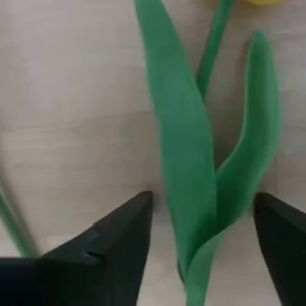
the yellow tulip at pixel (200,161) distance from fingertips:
1.1 in.
